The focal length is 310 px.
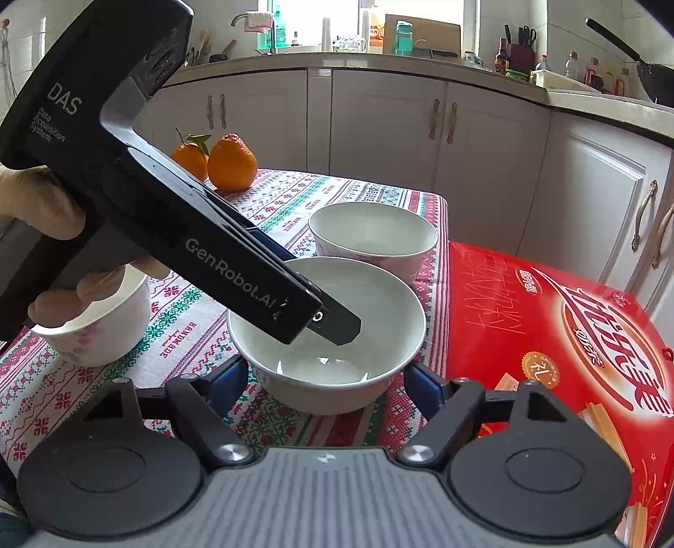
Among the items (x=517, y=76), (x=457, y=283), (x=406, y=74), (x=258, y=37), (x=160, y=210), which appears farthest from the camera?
(x=258, y=37)

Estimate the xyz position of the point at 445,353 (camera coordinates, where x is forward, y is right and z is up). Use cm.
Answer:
(21.5, 8.7, -4.7)

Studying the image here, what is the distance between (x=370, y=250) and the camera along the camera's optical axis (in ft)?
0.992

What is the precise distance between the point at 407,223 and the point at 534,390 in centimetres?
22.8

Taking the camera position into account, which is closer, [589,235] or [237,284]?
[237,284]

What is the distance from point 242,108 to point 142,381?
3.662 ft

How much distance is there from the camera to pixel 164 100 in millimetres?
1023

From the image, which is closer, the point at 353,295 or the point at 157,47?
the point at 157,47

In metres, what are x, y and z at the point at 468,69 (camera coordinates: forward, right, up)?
(0.710, 0.434, 0.672)

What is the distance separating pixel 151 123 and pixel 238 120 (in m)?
0.469

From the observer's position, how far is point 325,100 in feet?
3.037

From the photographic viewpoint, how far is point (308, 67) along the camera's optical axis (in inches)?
33.87

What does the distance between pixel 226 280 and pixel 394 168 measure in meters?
1.047

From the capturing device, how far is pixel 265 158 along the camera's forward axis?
1.105m

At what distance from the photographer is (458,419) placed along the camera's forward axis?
7.1 centimetres

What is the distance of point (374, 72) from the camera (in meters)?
0.828

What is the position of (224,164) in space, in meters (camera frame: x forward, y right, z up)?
(0.434, -0.155, 0.190)

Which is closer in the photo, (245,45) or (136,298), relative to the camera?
(136,298)

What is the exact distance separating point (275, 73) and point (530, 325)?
1.083 m

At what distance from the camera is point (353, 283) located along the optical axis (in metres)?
0.193

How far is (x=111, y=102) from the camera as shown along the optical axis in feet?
0.244

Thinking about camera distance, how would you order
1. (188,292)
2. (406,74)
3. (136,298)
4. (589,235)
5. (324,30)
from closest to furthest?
(136,298)
(188,292)
(589,235)
(406,74)
(324,30)

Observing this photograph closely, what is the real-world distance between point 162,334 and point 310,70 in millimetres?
1011
